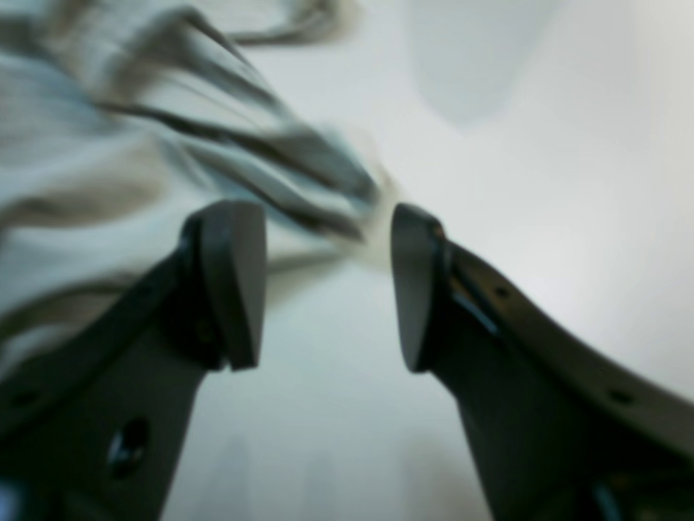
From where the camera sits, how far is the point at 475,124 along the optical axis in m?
0.28

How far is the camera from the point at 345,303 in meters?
0.24

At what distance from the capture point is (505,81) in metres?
0.29

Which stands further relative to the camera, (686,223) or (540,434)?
(686,223)

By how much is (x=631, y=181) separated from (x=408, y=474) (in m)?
0.25

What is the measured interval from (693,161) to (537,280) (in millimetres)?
157

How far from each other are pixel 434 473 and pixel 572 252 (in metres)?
0.16

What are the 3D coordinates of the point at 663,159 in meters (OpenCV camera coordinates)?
(0.224, -0.072, 0.291)

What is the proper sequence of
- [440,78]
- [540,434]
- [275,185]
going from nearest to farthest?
[540,434] < [275,185] < [440,78]

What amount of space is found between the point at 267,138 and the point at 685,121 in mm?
308

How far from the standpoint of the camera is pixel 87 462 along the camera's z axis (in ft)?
0.19

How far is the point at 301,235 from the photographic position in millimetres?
221

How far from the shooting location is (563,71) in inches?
11.80

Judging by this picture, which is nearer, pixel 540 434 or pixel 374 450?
pixel 540 434

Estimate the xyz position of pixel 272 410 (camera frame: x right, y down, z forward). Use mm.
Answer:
(-43, 86, 225)

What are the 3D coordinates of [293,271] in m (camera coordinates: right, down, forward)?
(-0.033, 0.007, 0.241)

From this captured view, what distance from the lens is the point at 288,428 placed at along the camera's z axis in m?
0.22

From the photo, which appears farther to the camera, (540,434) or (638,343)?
(638,343)

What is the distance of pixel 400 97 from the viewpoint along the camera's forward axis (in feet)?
0.92

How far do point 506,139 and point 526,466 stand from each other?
0.839ft

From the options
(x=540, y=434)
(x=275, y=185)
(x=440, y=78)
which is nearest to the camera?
(x=540, y=434)

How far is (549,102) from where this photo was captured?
0.29 m

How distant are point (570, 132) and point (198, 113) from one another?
25.0 centimetres
